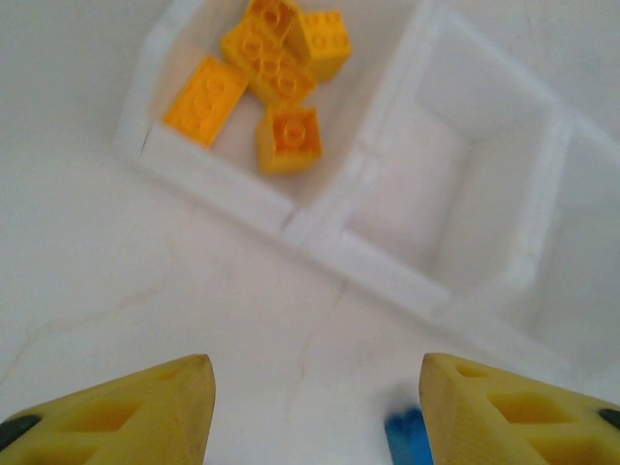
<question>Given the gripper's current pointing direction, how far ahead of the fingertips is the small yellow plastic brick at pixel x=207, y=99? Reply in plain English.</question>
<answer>That'd be 19 cm.</answer>
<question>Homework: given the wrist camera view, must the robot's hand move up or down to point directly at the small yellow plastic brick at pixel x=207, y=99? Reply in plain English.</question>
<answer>Up, in its own frame.</answer>
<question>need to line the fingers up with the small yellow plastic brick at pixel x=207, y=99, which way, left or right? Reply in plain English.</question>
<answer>Going by the photo, left.</answer>
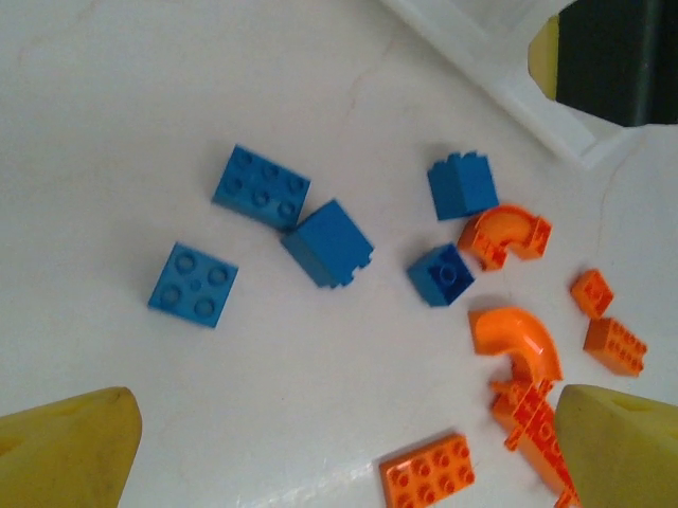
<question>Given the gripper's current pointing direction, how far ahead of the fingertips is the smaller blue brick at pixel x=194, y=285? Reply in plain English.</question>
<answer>That'd be 10 cm.</answer>
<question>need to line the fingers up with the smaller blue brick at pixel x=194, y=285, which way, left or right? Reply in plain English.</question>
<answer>Going by the photo, left.</answer>
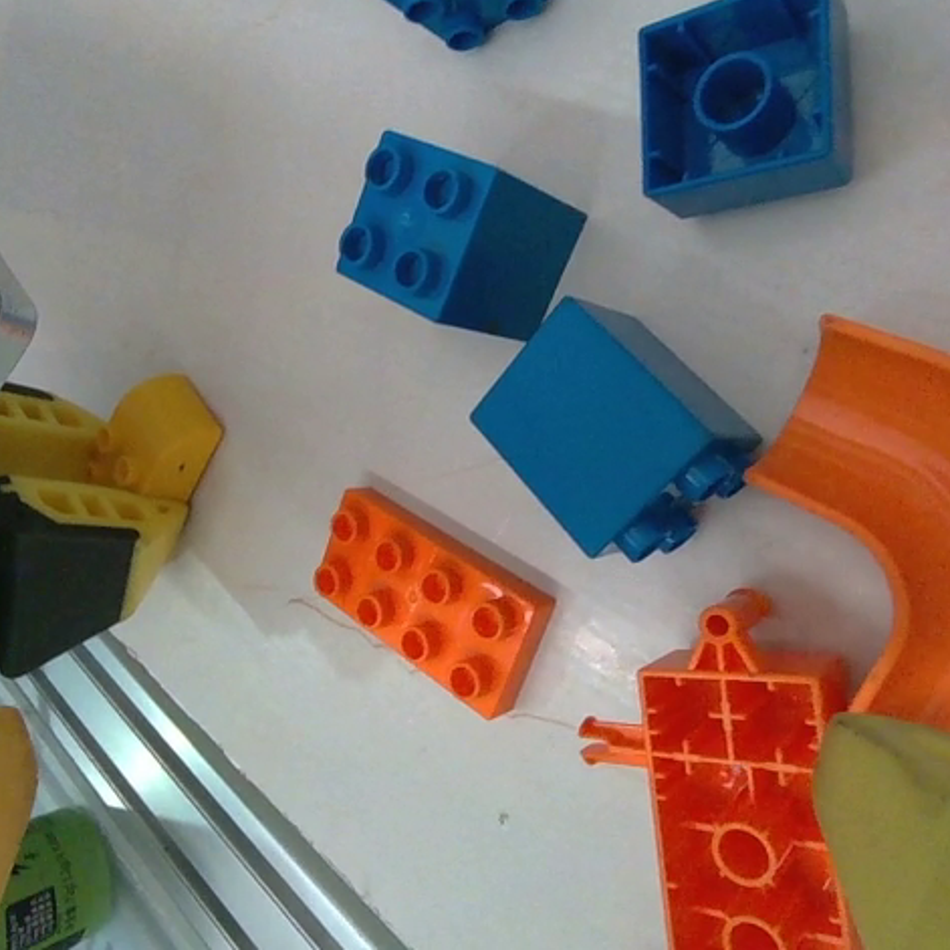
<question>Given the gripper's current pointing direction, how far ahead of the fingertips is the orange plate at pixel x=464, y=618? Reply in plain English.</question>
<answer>That'd be 8 cm.</answer>
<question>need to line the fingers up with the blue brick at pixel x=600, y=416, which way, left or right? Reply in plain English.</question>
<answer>Going by the photo, right.</answer>
